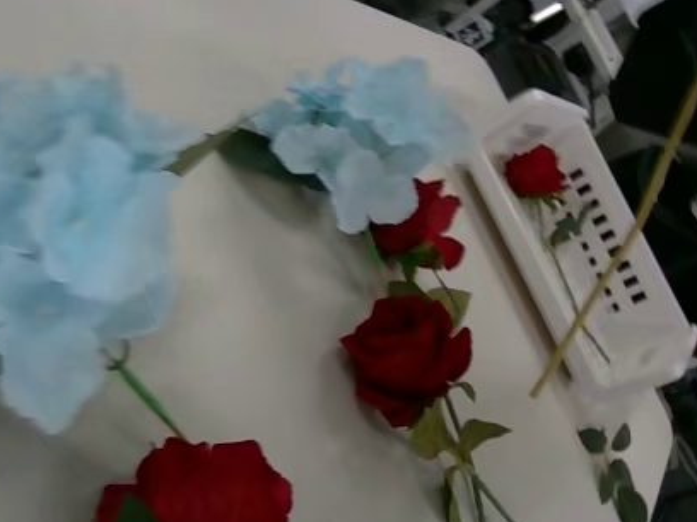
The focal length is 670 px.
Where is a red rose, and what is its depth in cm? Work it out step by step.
Pixel: (400, 359)
Edges: (362, 401), (445, 310)
Size in the image = √((445 - 362)² + (401 - 310)²) = 123 px
Physical size ≈ 8.4 cm
Distance from the camera = focal length · physical size / size in the image = 670 · 8.4 / 123 = 45.8 cm
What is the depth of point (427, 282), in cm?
63.0
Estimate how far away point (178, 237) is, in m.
0.401
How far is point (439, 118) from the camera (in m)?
0.472
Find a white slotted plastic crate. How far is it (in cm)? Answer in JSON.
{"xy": [643, 333], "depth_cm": 95.8}
